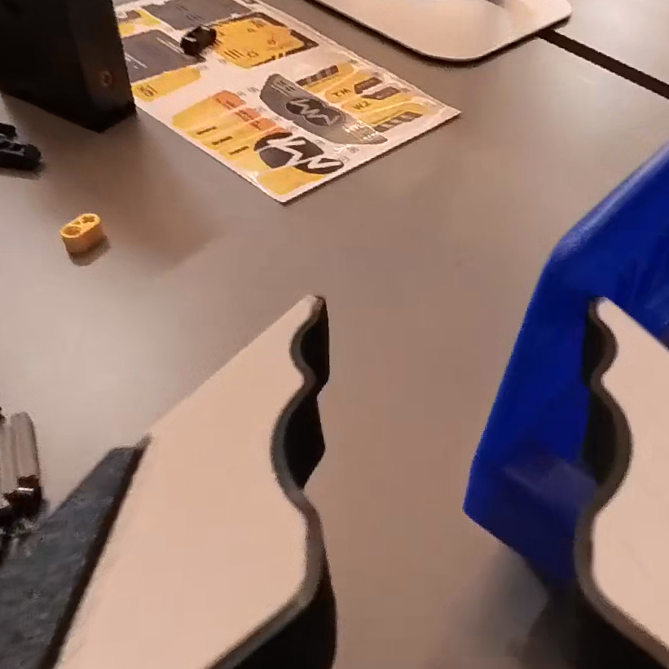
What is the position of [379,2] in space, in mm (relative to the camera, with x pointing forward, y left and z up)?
(441, -34, 216)

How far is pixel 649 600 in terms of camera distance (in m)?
0.06

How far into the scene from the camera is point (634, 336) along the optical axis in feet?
0.35

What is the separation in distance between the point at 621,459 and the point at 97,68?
29.1 cm

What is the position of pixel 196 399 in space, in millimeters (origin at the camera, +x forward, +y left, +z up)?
(107, 20, -10)

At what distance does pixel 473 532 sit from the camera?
7.45 inches

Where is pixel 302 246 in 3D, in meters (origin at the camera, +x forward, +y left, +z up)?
(0.278, 0.010, 0.035)

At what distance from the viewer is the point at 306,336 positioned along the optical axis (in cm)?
12.2

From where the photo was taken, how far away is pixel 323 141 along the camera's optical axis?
1.087 feet

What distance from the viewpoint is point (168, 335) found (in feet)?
0.80

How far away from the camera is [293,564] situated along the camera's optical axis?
2.99 inches

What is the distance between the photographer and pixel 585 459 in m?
0.10

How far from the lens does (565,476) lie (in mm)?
147
